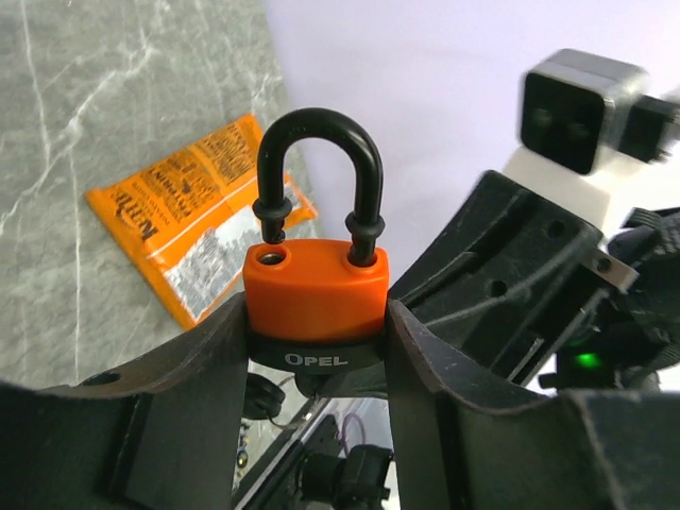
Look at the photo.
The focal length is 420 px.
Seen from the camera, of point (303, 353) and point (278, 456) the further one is point (278, 456).
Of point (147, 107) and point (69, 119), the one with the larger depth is point (147, 107).
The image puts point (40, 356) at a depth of 13.3 inches.
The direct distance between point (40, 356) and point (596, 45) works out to 27.4 inches.
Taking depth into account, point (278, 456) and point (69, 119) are 18.8 inches apart.
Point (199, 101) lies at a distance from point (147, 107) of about 3.2 inches.
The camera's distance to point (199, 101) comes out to 20.3 inches.
